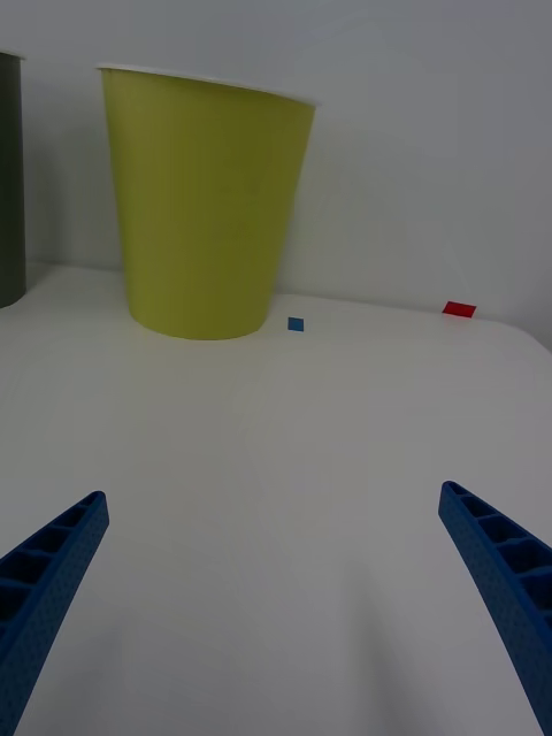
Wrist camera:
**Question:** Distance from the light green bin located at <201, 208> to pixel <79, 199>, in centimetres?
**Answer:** It's about 26.3 centimetres.

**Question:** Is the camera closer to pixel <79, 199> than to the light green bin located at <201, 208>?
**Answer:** No.

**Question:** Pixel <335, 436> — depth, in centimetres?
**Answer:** The depth is 35.2 centimetres.

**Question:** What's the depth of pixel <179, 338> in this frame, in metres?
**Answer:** Somewhere near 0.459 metres.

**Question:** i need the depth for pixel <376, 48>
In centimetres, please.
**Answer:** About 48.3 centimetres from the camera.

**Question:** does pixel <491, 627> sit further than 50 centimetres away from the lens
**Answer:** No.

